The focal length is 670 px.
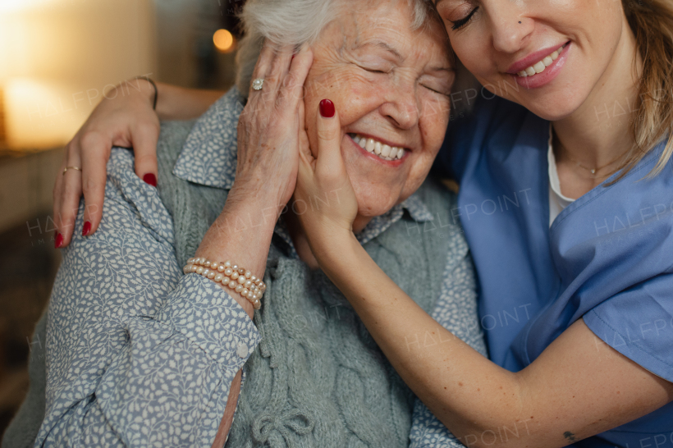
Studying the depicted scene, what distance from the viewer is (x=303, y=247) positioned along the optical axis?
1265mm

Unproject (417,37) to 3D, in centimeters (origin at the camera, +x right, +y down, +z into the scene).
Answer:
(14, -33, 117)

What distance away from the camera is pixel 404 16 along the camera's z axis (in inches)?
45.8

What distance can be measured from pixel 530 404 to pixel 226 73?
17.8ft

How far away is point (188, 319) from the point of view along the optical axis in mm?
928

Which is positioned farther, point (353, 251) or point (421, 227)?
point (421, 227)

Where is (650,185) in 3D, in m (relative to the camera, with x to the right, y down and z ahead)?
(0.50, -0.06, 1.03)

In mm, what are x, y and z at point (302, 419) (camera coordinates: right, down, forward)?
(-51, 304, 1083)

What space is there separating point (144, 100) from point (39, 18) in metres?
2.75

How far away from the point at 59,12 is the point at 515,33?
3318mm

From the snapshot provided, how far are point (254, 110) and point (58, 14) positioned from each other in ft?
10.0

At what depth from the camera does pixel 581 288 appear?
1.06 metres

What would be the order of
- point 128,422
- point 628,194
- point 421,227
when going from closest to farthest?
point 128,422 → point 628,194 → point 421,227

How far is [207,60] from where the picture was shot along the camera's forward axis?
18.6ft

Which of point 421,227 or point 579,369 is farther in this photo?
point 421,227

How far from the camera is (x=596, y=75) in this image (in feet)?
3.52

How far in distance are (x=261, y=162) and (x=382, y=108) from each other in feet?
0.76

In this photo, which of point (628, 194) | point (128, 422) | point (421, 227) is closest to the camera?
point (128, 422)

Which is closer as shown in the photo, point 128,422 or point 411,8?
point 128,422

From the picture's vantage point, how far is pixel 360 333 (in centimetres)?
121

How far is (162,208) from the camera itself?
1160 mm

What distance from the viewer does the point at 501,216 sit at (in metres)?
1.34

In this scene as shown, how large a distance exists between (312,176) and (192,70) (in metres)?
4.36
